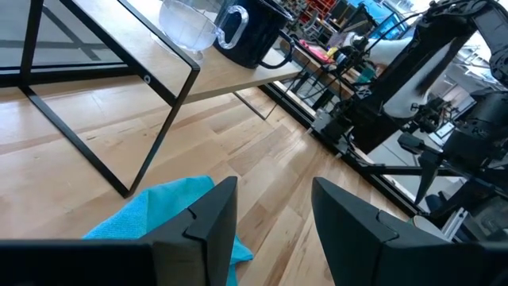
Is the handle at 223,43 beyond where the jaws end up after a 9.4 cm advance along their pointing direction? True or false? True.
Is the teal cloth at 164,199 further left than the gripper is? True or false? True.
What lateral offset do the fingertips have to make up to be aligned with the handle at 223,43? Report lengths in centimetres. Around 4.7 cm left.
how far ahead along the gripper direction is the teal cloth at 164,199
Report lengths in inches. Something like 6.4 in.
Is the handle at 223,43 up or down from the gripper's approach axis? For pointing at the handle at 223,43, the required vertical shift in the end effector's frame is up.
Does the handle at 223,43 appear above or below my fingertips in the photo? In the photo, the handle at 223,43 is above the fingertips.
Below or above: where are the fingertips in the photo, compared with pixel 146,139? In the photo, the fingertips are below pixel 146,139.
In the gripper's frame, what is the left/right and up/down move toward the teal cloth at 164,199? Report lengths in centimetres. Move the gripper 11.7 cm left and 10.5 cm down.
